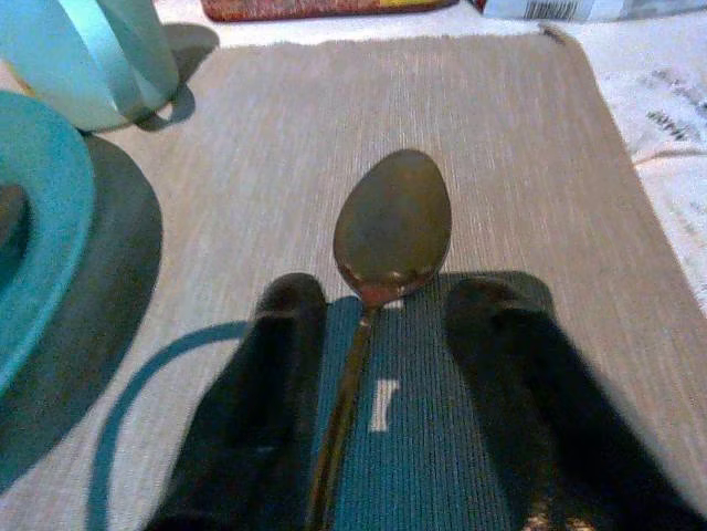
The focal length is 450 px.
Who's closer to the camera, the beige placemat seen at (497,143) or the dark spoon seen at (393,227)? dark spoon
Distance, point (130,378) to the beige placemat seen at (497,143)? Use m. 0.159
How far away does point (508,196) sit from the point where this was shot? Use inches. 6.5
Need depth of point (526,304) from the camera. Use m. 0.089
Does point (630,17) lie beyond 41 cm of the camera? no
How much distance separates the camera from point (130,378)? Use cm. 12.8
